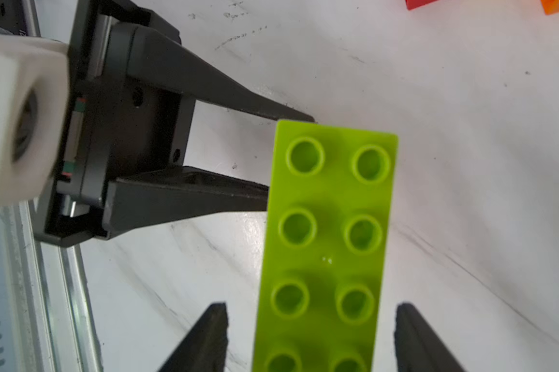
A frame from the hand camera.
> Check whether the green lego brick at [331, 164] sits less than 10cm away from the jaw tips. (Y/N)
Y
